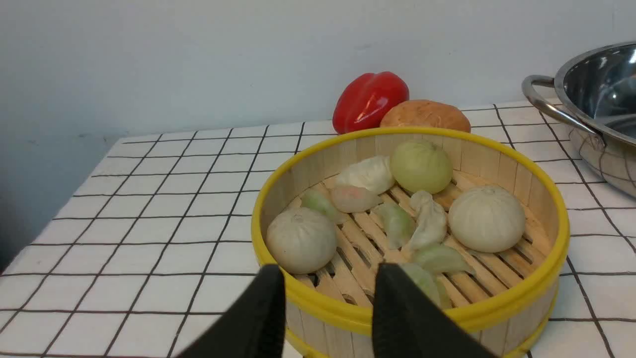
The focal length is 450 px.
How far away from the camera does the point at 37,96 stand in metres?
0.58

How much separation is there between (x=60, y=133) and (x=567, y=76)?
614mm

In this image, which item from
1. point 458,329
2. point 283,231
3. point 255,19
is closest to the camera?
point 458,329

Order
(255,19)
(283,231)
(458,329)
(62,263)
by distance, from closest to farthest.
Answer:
(458,329) < (283,231) < (62,263) < (255,19)

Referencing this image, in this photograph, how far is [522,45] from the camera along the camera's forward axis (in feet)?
1.69

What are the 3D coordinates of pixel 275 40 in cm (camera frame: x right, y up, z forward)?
(-5.2, 16.9, 52.4)

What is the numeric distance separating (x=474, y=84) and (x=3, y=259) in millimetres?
779

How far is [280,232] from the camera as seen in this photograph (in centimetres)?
30.5

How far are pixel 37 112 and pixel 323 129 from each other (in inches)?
14.85

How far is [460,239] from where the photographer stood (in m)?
0.32

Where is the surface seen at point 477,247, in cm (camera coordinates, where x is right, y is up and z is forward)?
(10.8, -4.3, 30.9)

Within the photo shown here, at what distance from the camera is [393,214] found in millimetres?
346

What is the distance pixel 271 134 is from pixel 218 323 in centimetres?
48.2

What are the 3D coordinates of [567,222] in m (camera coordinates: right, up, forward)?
(0.148, -0.022, 0.270)

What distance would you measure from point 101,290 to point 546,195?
1.121 ft

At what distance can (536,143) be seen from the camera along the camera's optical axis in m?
0.47

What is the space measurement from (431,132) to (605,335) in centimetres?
19.7

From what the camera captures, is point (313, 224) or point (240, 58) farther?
point (240, 58)

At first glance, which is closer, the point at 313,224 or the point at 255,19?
the point at 313,224

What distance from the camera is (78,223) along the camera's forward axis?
0.44 m

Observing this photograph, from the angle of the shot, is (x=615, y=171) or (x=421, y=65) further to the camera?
(x=421, y=65)

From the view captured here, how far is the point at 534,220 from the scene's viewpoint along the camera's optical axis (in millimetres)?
324

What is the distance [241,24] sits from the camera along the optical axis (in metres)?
0.52
